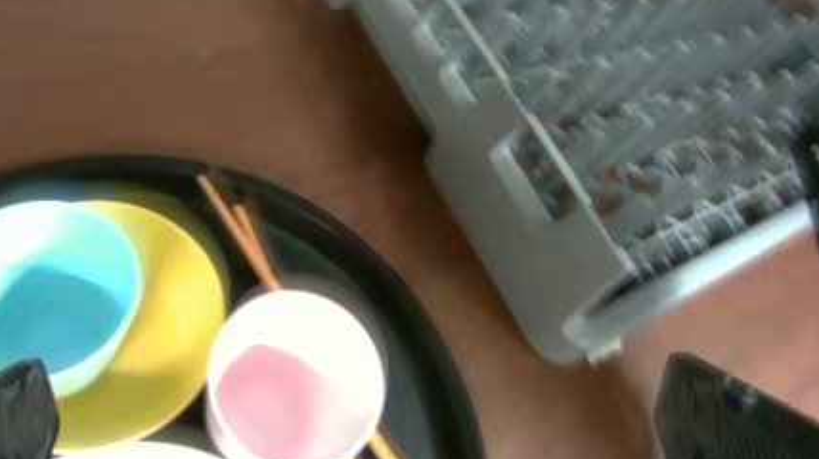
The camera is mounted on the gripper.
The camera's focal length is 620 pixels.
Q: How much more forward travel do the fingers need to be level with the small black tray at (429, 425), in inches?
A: 7.4 in.
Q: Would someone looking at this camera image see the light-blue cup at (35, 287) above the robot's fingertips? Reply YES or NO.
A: YES.
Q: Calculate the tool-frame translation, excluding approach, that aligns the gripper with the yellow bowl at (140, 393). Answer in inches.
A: Left: 4.0 in, down: 5.6 in.
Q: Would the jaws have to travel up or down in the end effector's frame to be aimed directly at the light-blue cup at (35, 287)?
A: Down.
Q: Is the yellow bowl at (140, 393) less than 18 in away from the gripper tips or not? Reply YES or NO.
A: YES.
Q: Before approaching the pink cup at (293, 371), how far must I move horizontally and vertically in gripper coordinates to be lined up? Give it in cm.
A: Left: 3.3 cm, down: 14.1 cm.
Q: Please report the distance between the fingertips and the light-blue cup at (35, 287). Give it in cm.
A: 25.5 cm.
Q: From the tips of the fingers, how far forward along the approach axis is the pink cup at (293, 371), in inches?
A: 5.9 in.
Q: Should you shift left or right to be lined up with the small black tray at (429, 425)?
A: Right.
